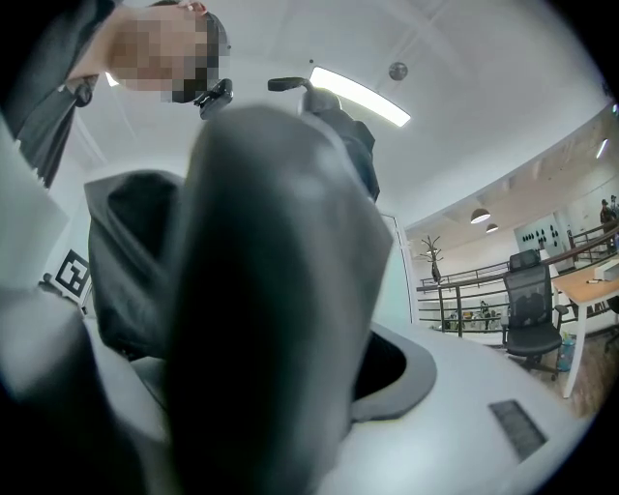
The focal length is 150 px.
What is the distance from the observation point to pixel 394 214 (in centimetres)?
229.2

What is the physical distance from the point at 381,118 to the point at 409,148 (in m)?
0.89

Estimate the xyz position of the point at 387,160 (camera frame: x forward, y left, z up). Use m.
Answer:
(2.378, -1.430, 1.523)

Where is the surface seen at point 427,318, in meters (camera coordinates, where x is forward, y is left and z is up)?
(2.013, -2.064, -1.366)

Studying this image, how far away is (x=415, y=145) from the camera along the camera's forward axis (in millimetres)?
1946

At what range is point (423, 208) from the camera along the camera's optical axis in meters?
1.97

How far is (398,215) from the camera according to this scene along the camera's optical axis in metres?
2.35

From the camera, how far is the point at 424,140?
1786mm

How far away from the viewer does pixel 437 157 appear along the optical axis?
1648mm

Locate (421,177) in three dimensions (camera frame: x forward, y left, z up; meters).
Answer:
(1.964, -1.804, 1.058)

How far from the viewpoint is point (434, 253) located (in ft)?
5.49

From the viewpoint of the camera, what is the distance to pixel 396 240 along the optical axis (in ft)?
7.25

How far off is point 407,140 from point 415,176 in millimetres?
630

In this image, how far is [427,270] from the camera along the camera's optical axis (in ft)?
12.03

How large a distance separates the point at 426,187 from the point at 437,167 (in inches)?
14.11

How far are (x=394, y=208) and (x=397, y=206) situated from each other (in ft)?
0.48

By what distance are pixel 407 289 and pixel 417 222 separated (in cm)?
109.2
